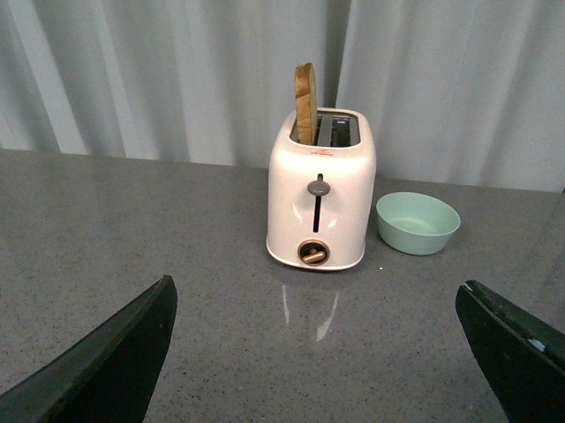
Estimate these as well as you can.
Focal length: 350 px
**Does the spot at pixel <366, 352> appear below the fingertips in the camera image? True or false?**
True

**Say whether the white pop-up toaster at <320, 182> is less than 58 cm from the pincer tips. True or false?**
True

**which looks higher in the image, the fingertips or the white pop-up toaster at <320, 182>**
The white pop-up toaster at <320, 182>

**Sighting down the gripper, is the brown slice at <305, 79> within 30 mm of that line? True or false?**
True

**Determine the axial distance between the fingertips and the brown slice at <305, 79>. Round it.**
Approximately 0.36 m

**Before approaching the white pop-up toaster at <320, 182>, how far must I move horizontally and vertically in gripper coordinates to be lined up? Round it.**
Right 0.03 m and down 0.08 m

